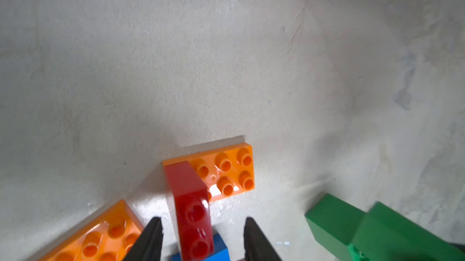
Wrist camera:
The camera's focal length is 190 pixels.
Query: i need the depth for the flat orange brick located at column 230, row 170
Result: Measured from the camera, the flat orange brick located at column 230, row 170 is 12.8 cm away.
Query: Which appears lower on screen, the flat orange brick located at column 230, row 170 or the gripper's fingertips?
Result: In the image, the gripper's fingertips appear lower than the flat orange brick located at column 230, row 170.
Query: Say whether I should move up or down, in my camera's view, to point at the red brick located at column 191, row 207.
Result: Judging by the wrist camera, the tool tip reaches alignment with the red brick located at column 191, row 207 by moving up.
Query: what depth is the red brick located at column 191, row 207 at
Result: The distance between the camera and the red brick located at column 191, row 207 comes out to 8.0 cm.
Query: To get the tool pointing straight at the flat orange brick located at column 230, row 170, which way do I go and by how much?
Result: In the plane normal to the approach direction, the tool must move to align with the flat orange brick located at column 230, row 170 by 1.7 cm to the right and 0.2 cm up.
